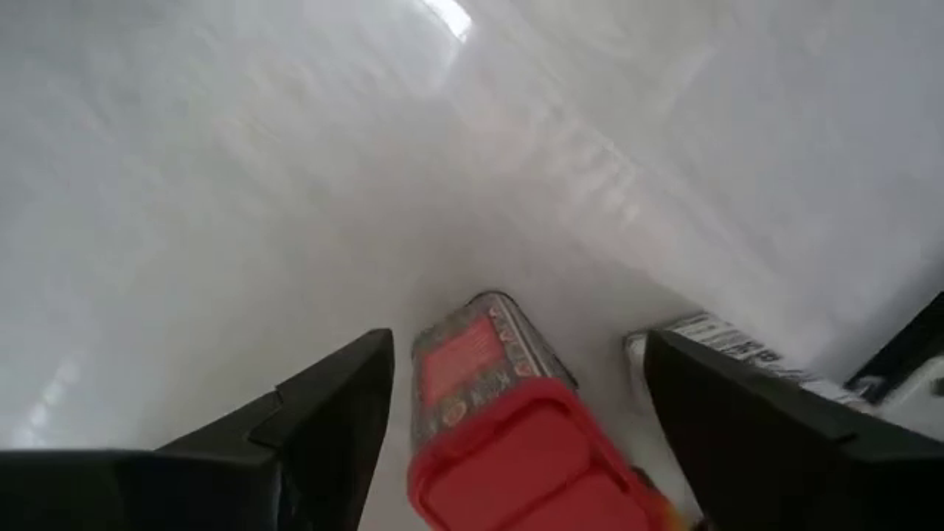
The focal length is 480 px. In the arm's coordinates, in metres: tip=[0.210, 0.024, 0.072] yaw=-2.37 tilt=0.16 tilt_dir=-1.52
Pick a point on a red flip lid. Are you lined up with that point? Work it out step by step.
Red flip lid: at (502, 421)
Spot straight below the gripper: (482, 269)
Error right in the picture ≈ -0.006 m (as if seen from straight overhead; perspective puts the point's pixel right of the landing spot)
Error up in the picture ≈ -0.014 m
Picture right, in the arm's axes = (cos(yaw), sin(yaw)) = (cos(-2.37), sin(-2.37)) = (-0.717, -0.697)
Picture up, in the arm's axes = (-sin(yaw), cos(yaw)) = (0.697, -0.717)
Move = error right * picture right + error up * picture up = -0.006 * (-0.717, -0.697) + (-0.014) * (0.697, -0.717) = (-0.005, 0.014) m
New position = tip + move = (0.210, 0.024) + (-0.005, 0.014) = (0.205, 0.038) m
Length of the move = sqrt((-0.005)^2 + 0.014^2) = 0.015 m
Lined up (within 0.02 m)? 0.015 < 0.02, so yes
